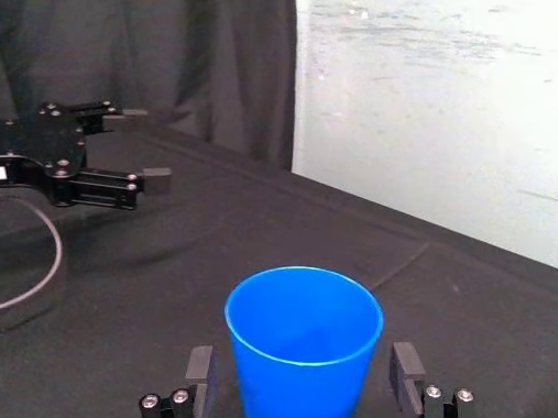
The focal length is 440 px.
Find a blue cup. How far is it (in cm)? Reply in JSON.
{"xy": [306, 326], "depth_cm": 21.6}
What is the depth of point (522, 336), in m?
0.287
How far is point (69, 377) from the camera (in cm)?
24.7
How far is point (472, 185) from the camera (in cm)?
68.4
